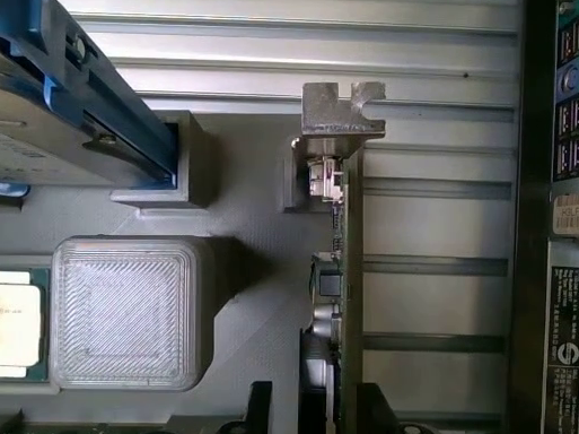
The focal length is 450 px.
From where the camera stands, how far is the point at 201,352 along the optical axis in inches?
3.21

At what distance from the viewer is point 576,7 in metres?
0.201

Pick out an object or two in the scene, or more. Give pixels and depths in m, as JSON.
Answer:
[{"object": "gray block", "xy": [125, 313], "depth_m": 0.079}, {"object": "upright gpu", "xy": [336, 291], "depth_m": 0.150}]

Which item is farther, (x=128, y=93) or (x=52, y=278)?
(x=128, y=93)

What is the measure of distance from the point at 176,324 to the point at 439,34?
0.218 m

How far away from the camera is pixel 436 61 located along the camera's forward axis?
23.5cm

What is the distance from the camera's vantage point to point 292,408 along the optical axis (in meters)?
0.217

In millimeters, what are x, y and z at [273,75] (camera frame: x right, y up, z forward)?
(-8, 74, 233)

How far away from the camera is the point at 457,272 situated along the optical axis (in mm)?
229

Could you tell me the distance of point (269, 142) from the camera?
0.738 ft

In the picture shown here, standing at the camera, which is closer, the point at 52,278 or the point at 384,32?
the point at 52,278

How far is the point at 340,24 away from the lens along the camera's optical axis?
0.770ft

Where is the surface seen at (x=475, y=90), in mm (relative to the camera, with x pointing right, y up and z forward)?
(98, 66, 234)

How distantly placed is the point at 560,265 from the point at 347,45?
151mm

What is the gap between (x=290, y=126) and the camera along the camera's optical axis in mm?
226

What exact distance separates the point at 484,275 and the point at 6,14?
0.224 metres

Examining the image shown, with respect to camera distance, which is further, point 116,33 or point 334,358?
point 116,33

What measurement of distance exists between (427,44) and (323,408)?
189 mm
